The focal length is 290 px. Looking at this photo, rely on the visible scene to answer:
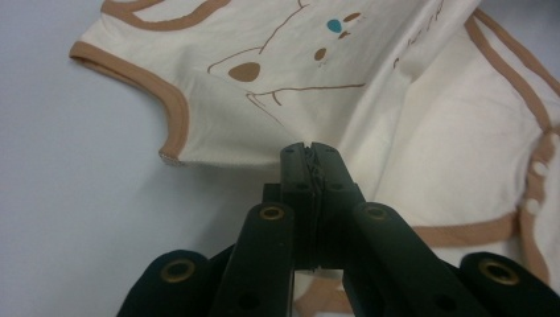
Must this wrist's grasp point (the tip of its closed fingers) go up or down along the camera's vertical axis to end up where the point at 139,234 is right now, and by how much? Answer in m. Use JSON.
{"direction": "down", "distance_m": 0.033}

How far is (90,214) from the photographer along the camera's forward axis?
0.158 metres

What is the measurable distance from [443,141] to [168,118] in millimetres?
178

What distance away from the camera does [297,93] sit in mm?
186

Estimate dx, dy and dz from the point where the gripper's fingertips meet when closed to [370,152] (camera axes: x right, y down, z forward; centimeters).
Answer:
(3.9, -1.1, 4.1)

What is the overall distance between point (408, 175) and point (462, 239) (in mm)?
45

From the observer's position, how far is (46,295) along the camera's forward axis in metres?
0.140

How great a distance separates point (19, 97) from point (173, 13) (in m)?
0.124

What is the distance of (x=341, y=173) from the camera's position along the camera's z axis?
9.1cm

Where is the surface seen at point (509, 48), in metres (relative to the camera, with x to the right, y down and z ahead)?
(0.185, -0.089, 0.230)

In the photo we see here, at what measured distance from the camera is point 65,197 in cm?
16.2

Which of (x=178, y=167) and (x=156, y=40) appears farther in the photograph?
(x=156, y=40)

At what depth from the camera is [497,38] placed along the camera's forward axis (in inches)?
9.21

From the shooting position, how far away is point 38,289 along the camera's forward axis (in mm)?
141

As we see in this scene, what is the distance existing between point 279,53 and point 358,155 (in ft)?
0.343

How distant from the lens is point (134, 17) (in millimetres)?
229

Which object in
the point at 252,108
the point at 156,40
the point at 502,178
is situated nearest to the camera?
the point at 252,108

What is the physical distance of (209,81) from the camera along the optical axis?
0.593ft

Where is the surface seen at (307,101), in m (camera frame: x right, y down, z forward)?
(0.017, -0.036, 0.180)

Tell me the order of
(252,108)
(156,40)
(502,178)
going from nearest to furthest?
1. (252,108)
2. (502,178)
3. (156,40)

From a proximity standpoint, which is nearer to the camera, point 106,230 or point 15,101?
point 106,230

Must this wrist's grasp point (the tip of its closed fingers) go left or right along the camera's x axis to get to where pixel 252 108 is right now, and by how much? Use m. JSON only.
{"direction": "left", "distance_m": 0.024}

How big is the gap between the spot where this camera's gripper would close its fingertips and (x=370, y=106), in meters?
0.074

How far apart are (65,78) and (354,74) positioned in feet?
0.652

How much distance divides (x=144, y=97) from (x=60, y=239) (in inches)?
3.87

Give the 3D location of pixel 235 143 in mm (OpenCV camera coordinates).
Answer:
(-23, -8, 152)

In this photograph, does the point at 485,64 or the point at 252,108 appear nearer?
the point at 252,108
